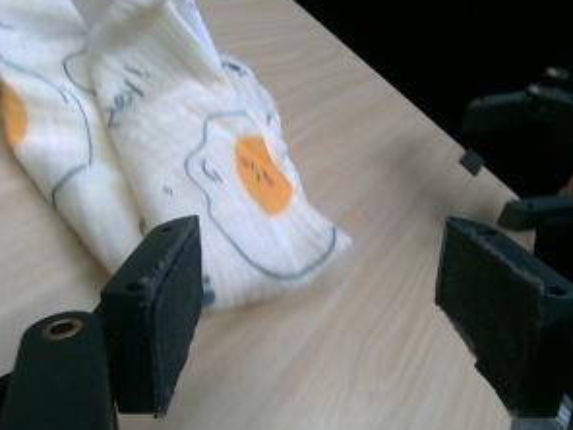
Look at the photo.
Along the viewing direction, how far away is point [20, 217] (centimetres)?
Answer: Approximately 14.9 centimetres.
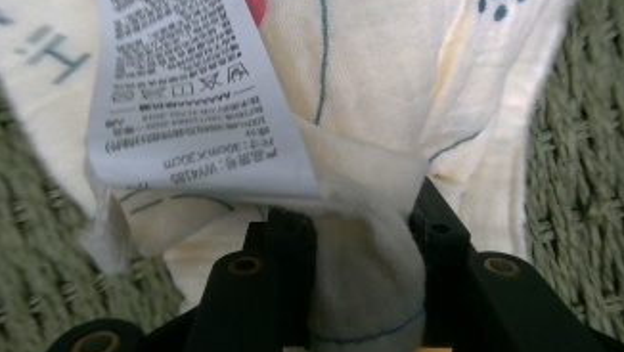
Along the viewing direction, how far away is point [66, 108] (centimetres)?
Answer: Approximately 11.3 centimetres.
